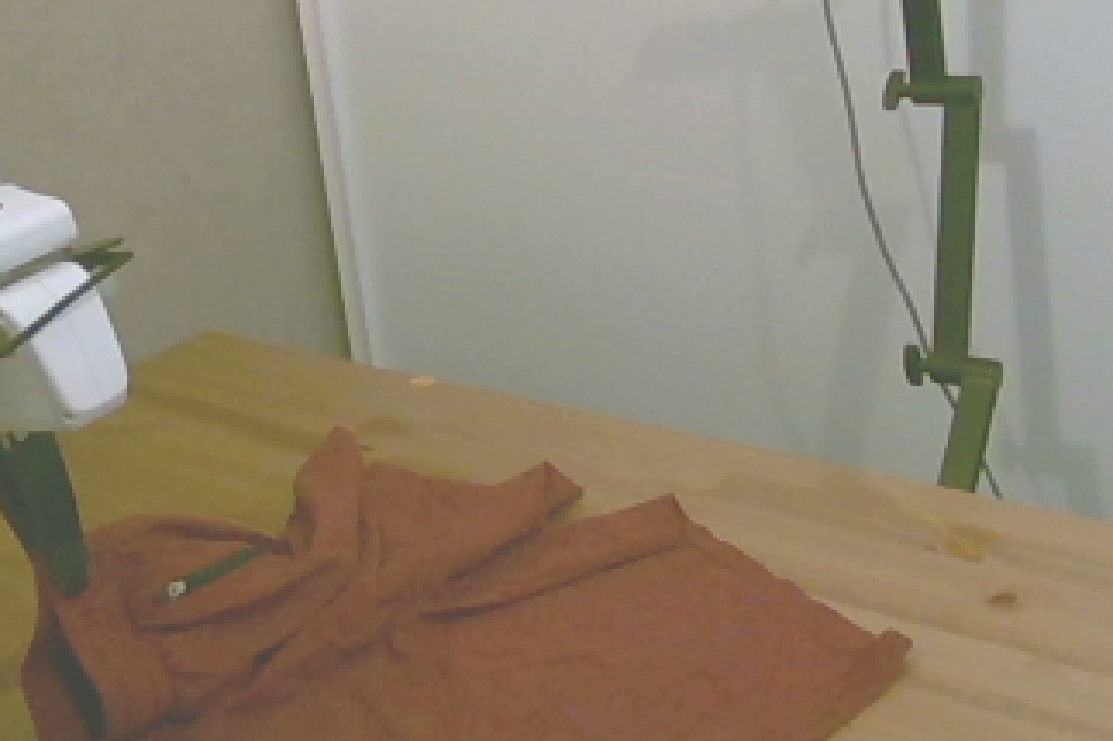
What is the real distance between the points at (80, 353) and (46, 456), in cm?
9.6
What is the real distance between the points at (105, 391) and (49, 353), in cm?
3.3
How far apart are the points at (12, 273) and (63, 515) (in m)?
0.15
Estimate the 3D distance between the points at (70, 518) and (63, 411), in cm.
10.8
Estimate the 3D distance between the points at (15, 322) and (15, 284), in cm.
1.8
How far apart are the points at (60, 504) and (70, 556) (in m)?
0.03
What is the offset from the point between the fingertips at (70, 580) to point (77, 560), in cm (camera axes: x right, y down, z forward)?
0.5, -1.3, -0.7
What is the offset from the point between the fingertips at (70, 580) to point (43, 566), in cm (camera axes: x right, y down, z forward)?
-1.2, -1.0, -0.8
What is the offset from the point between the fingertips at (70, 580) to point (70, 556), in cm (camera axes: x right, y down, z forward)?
0.3, -1.6, -1.0
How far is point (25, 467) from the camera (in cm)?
68.3
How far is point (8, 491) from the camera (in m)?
0.70
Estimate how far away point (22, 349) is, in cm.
63.0
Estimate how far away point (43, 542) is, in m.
0.70
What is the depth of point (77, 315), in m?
0.63
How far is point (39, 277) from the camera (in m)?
0.63
